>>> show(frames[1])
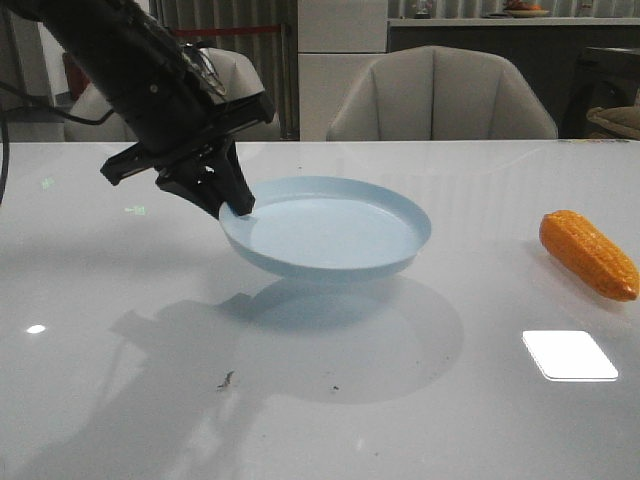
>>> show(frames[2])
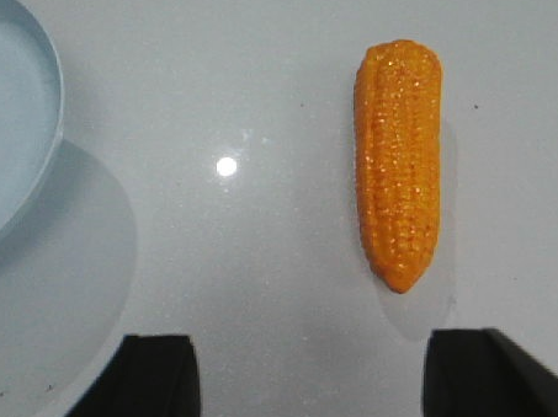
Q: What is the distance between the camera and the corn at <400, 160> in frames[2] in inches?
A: 11.2 inches
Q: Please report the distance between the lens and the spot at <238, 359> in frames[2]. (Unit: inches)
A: 11.4 inches
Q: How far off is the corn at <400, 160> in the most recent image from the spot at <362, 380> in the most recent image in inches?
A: 4.1 inches
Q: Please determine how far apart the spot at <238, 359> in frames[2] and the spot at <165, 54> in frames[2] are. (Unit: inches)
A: 7.8 inches
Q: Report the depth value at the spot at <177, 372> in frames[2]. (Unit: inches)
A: 3.7 inches
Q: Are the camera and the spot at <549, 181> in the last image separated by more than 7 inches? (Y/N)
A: Y
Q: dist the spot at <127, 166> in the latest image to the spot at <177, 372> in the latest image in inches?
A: 10.5 inches
